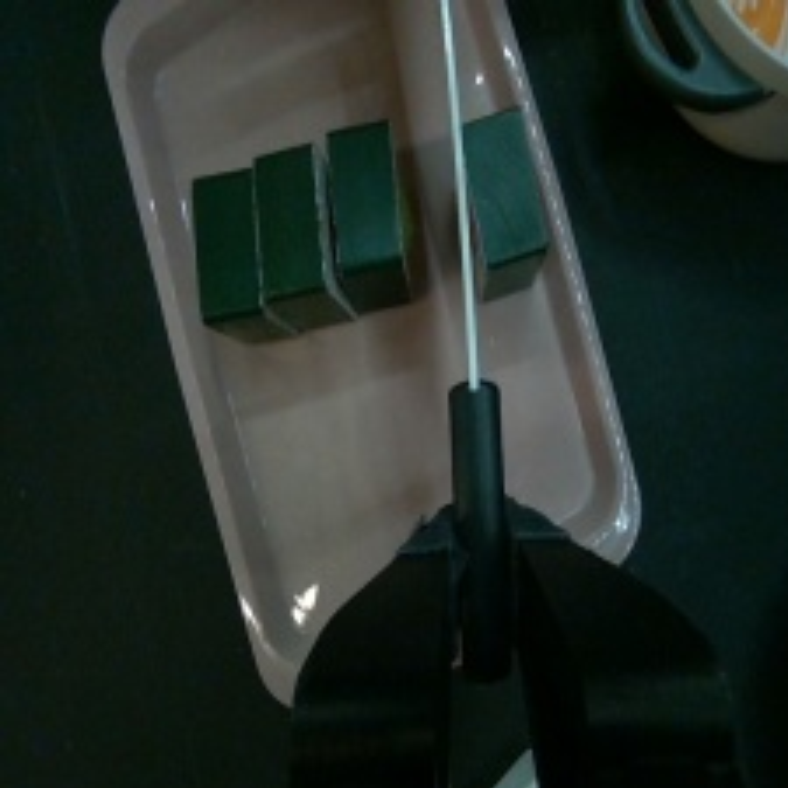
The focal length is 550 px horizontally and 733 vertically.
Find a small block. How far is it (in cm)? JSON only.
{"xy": [369, 211], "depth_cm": 17.3}
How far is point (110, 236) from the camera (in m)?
0.23
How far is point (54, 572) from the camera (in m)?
0.23
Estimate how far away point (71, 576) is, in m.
0.22
